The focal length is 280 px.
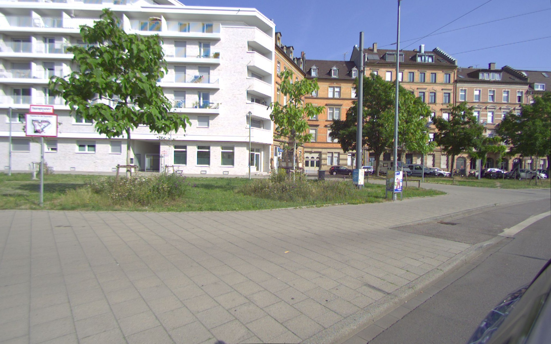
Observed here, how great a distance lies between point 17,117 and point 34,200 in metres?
33.7

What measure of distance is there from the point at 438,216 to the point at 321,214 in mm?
3868

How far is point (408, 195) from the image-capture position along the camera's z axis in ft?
46.1

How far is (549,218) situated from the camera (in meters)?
9.01

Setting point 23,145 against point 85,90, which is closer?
point 85,90

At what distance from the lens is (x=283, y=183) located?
12222 mm

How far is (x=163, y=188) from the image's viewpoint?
30.5 feet

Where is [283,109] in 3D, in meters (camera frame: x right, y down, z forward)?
(0.48, -2.34, 11.76)

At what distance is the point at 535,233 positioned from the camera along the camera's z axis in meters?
6.97

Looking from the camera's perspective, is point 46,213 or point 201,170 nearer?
point 46,213

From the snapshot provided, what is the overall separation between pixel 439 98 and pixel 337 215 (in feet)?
167

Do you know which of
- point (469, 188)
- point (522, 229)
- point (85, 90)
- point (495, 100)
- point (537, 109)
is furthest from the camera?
point (495, 100)

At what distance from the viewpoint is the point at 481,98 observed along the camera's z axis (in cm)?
4945

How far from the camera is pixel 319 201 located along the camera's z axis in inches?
406

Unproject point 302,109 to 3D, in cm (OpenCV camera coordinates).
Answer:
(130, -239, 1192)

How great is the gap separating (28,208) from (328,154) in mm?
44427

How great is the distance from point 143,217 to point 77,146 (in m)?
33.3

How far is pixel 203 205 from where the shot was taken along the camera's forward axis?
856cm

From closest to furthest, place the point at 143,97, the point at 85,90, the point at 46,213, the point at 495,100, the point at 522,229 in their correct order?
1. the point at 46,213
2. the point at 522,229
3. the point at 85,90
4. the point at 143,97
5. the point at 495,100

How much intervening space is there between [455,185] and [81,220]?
946 inches

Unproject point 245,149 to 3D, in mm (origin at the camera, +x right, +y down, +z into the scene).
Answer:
(-3119, -2152, 33340)

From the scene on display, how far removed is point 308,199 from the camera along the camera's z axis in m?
10.2

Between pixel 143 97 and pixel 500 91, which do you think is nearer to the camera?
pixel 143 97
